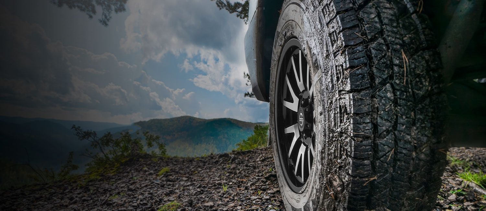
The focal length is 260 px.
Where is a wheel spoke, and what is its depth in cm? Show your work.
Location: (297, 76)
Edge pixels: (299, 50), (301, 91)
Span in pixels = sqrt((301 - 299)^2 + (91 - 50)^2) = 41 px
Actual span: about 14.1 cm
Depth = focal length * actual span / span in pixels = 260 * 14.1 / 41 = 89.4 cm
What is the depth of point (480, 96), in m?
0.630
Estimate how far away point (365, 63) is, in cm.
54.0
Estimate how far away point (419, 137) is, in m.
0.536
